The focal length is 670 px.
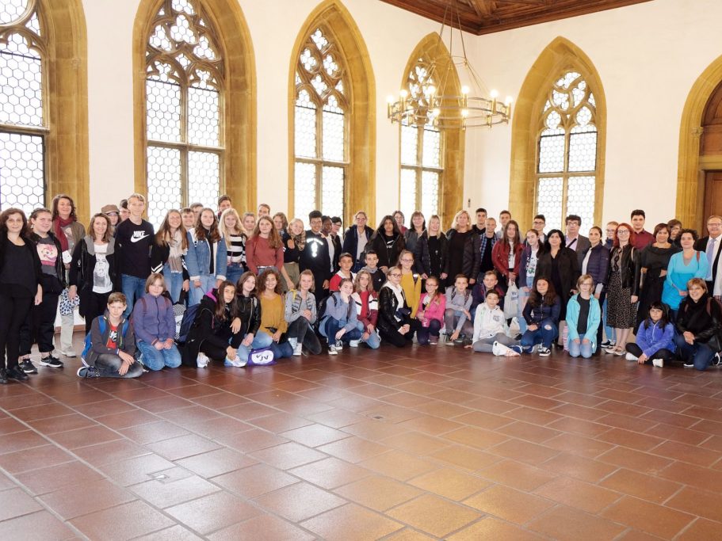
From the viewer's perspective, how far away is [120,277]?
20.2 feet

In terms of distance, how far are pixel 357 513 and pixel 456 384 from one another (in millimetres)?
2646

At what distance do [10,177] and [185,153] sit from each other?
213 centimetres

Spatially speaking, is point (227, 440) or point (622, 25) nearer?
point (227, 440)

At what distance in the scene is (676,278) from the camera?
666 cm

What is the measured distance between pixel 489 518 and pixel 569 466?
0.87 metres

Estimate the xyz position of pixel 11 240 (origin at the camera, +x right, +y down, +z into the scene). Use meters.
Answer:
(-2.72, -0.23, 5.21)

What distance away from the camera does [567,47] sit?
1085cm

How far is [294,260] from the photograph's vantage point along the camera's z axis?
746 centimetres

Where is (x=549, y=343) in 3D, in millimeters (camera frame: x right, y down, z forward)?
(2000, 773, 7045)

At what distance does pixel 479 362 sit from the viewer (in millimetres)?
6498

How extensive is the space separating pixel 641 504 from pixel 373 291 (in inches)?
177

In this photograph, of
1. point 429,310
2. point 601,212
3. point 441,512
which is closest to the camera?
point 441,512

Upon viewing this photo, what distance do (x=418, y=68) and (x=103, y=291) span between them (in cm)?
711

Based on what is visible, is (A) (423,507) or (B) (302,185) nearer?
(A) (423,507)

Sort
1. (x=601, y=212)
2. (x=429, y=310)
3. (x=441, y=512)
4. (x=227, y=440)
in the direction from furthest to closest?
(x=601, y=212) > (x=429, y=310) > (x=227, y=440) > (x=441, y=512)

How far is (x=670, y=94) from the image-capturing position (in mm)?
9772

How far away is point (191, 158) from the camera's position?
8.82 meters

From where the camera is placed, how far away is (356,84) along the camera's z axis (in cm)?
1045

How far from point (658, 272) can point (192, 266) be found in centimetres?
473

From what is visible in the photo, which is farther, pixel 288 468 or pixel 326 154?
pixel 326 154

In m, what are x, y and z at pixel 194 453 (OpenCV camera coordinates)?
(-0.94, 1.03, 3.76)

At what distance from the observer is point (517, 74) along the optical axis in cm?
1140
